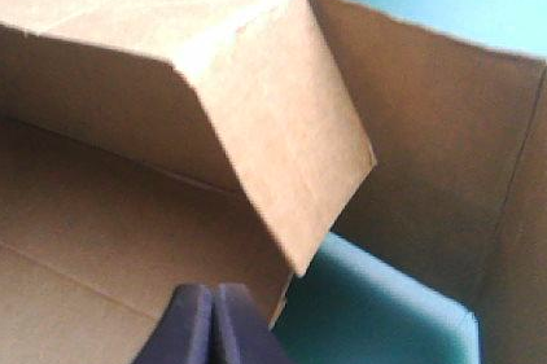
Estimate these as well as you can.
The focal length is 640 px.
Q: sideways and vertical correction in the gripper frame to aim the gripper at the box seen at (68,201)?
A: left by 9.7 cm and down by 11.1 cm
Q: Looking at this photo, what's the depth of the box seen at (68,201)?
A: roughly 44.8 cm
